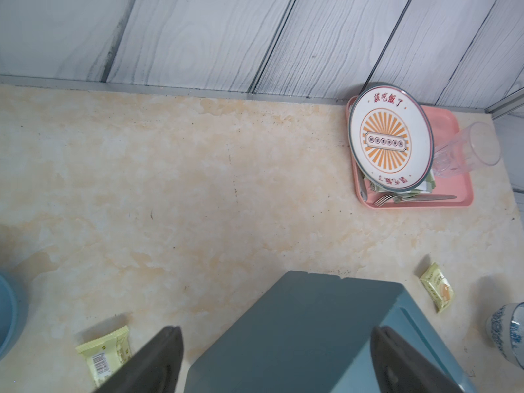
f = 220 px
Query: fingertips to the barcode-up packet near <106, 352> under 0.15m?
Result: no
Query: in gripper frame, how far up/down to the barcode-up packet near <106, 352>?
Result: down by 0.171m
